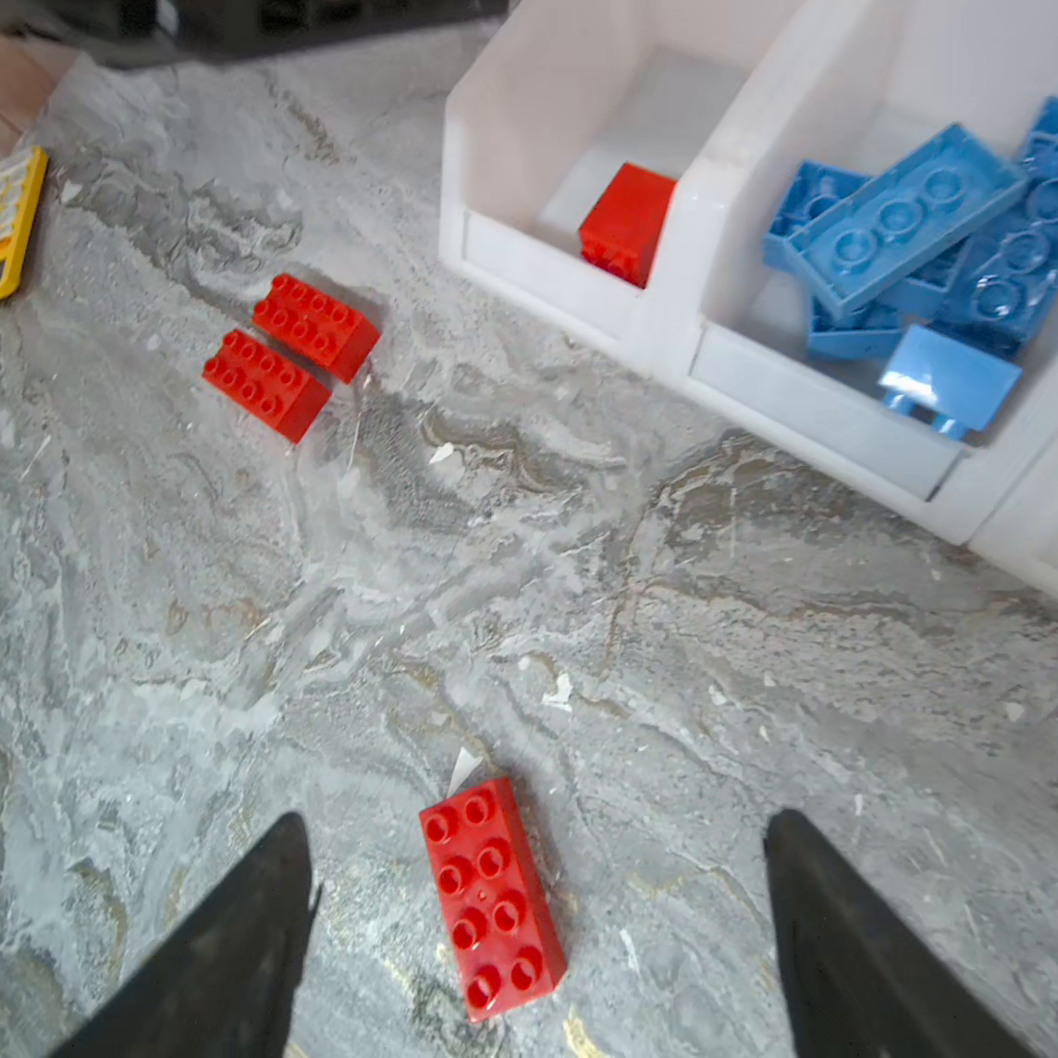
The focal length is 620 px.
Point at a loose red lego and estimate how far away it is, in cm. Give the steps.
Pixel: (494, 894)
Opposite edges: (443, 913), (540, 884)
Size in the image = sqrt((540 - 443)^2 + (913 - 884)^2) = 101 px
Real size ≈ 3.6 cm
Distance = focal length * real size / size in the image = 620 * 3.6 / 101 = 22.1 cm
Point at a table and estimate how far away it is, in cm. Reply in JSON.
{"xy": [124, 621], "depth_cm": 31.9}
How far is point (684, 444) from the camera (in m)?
0.265
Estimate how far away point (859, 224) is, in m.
0.211
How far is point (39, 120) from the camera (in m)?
0.500
